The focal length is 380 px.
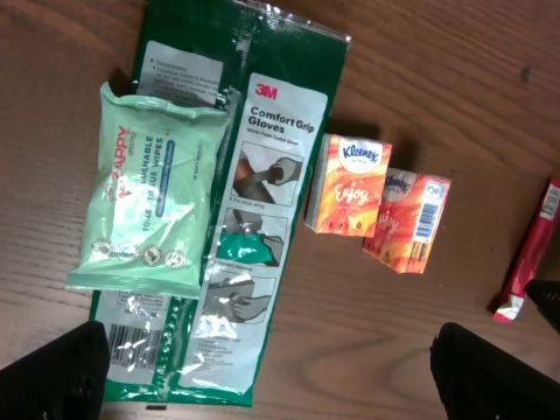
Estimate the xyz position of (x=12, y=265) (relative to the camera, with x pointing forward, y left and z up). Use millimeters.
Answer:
(247, 181, -37)

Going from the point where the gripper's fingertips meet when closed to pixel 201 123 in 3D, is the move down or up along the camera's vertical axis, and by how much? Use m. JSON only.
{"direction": "up", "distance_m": 0.089}

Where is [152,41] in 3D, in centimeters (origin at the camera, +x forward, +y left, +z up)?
(23.8, 8.2, 10.7)

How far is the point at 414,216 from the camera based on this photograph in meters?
0.278

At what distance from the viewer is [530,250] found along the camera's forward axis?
0.383 meters

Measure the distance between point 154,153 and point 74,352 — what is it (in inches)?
6.40

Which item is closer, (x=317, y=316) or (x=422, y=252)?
(x=422, y=252)

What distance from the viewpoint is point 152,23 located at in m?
0.237

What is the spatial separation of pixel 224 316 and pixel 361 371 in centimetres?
16.0

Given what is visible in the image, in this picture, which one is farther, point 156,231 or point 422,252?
point 422,252

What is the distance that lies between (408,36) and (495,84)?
99 mm

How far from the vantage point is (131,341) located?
0.885 ft

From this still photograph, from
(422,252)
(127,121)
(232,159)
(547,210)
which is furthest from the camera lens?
(547,210)

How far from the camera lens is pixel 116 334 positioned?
0.266 meters

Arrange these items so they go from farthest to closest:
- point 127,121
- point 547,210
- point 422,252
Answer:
point 547,210 > point 422,252 > point 127,121

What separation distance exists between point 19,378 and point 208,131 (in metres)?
0.193

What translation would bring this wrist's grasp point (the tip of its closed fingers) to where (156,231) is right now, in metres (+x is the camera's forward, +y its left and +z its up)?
(0.146, 0.075, 0.020)

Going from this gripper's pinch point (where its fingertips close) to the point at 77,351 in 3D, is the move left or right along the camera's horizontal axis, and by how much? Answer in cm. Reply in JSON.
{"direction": "left", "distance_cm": 4.2}

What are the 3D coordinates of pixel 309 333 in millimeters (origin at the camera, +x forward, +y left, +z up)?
(334, -26, -108)

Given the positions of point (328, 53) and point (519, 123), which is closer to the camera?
point (328, 53)

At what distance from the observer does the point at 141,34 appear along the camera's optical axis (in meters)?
0.238

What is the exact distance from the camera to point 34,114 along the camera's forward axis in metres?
0.233

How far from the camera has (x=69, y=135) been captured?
0.242m

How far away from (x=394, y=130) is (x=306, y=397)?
0.251 metres

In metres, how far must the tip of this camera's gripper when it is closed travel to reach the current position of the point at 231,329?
0.205

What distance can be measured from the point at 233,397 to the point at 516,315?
1.001 feet

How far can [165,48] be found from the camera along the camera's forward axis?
24.0 cm
